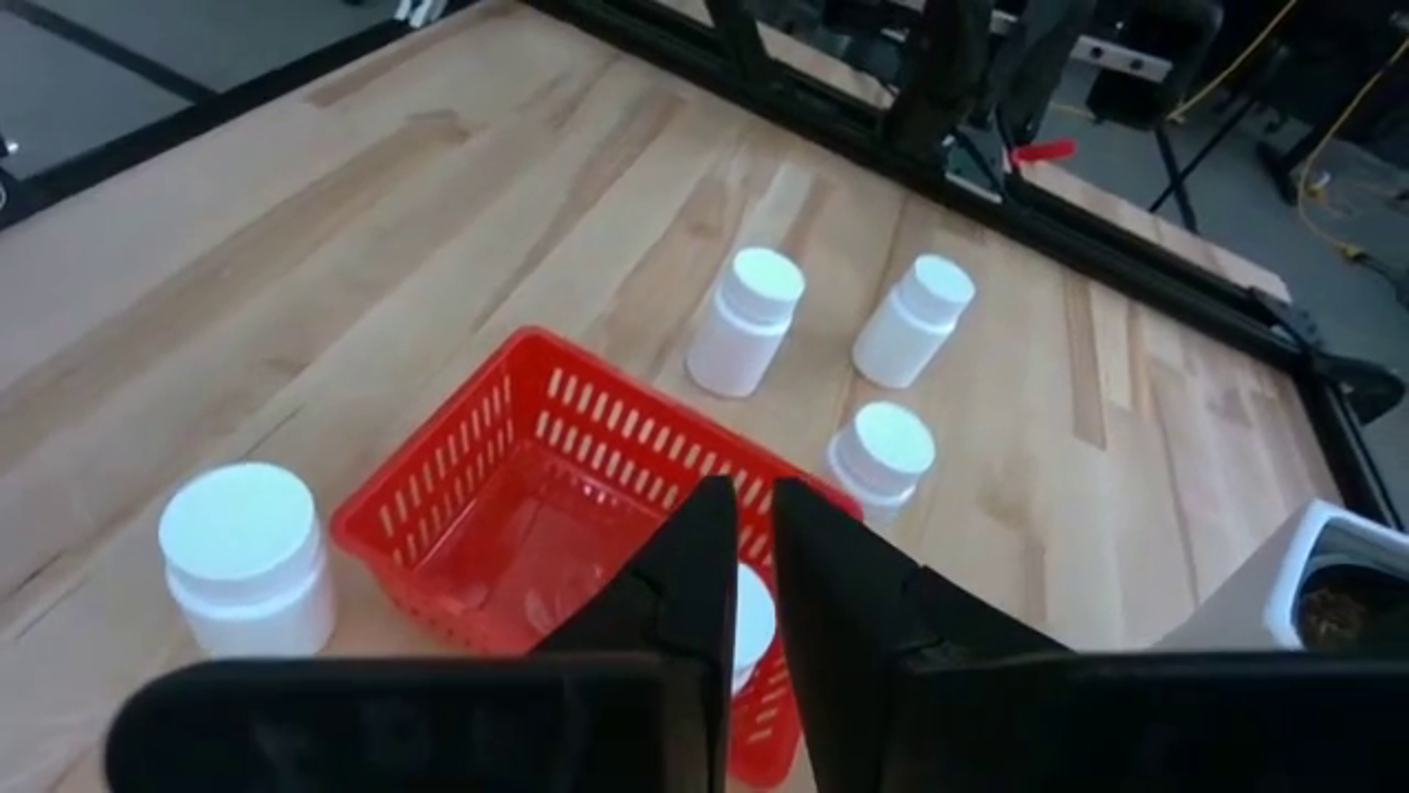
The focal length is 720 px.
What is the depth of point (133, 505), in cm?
25.1
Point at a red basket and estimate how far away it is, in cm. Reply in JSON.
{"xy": [531, 485], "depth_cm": 30.1}
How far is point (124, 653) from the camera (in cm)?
22.2
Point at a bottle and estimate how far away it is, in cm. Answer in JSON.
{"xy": [756, 298], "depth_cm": 32.6}
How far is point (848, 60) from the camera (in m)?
0.663
